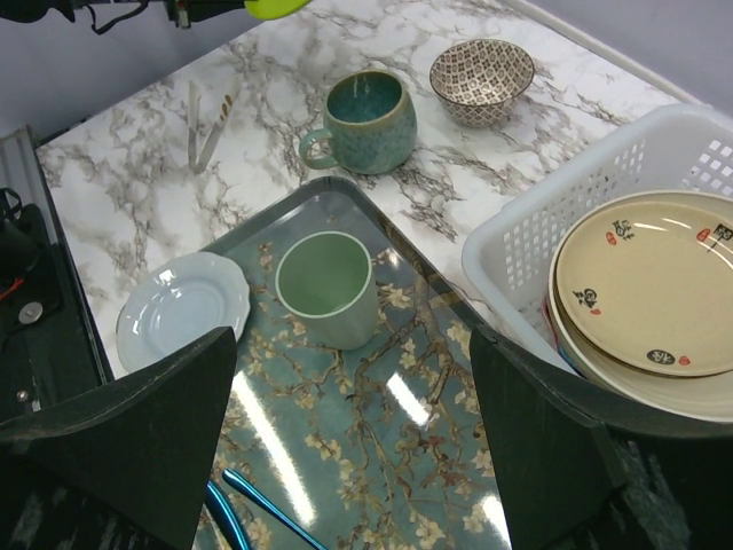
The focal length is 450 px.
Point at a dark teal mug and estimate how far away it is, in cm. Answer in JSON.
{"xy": [364, 126], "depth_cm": 46.9}
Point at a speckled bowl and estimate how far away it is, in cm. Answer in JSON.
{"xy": [479, 77], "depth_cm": 55.8}
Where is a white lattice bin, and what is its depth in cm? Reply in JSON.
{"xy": [678, 148], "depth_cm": 39.6}
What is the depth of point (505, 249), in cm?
37.6
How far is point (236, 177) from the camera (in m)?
0.584
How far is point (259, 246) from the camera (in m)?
0.515
